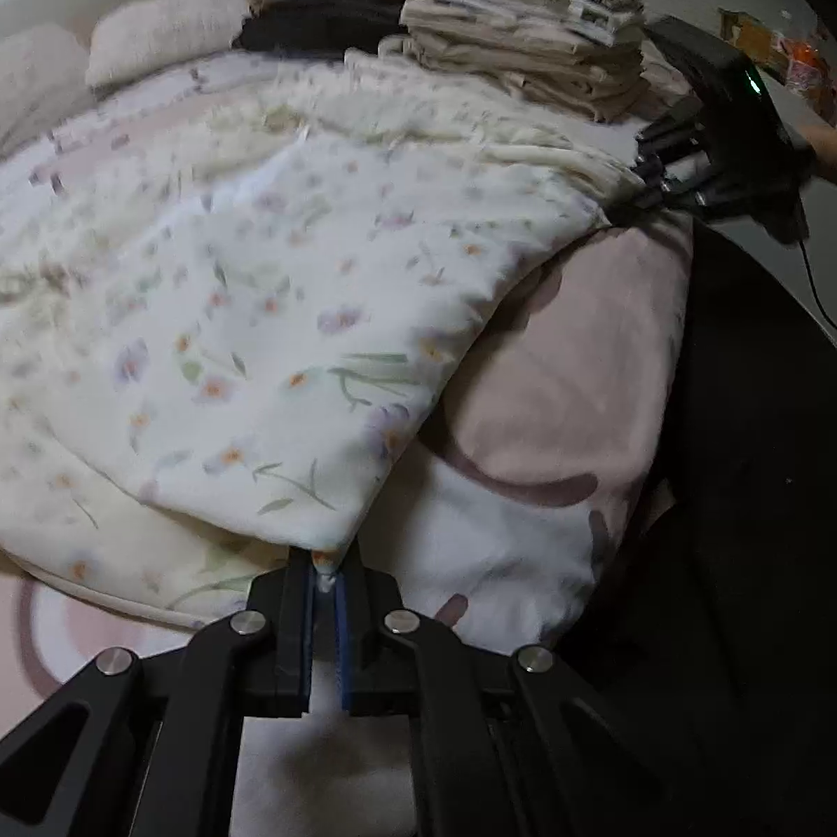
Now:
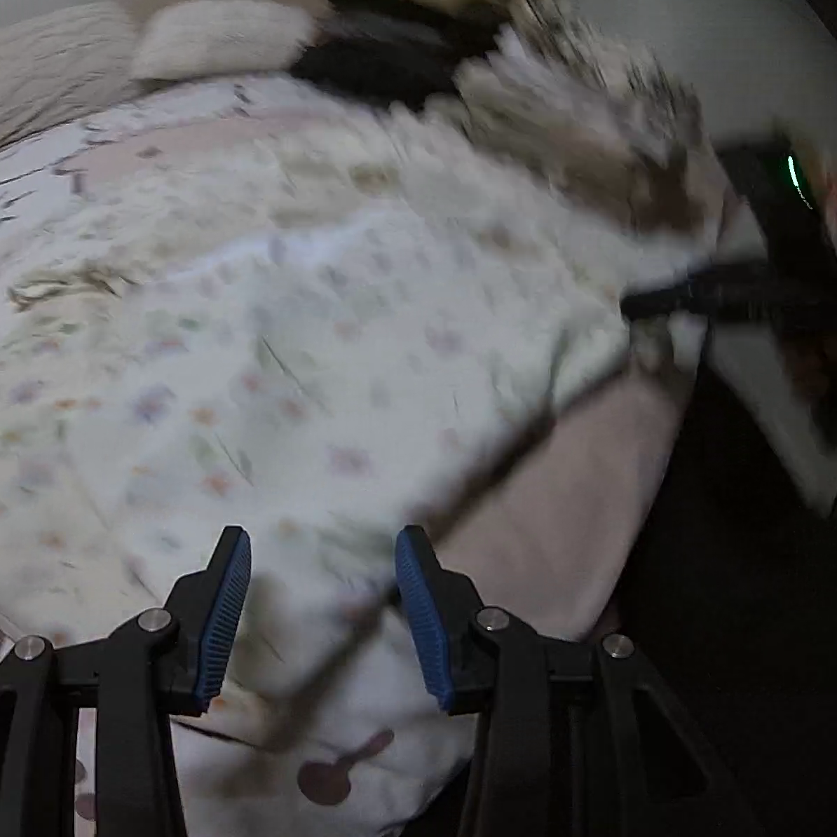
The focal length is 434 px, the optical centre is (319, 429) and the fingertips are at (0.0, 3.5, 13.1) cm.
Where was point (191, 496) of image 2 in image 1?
[189, 411]
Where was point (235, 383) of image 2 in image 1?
[208, 305]
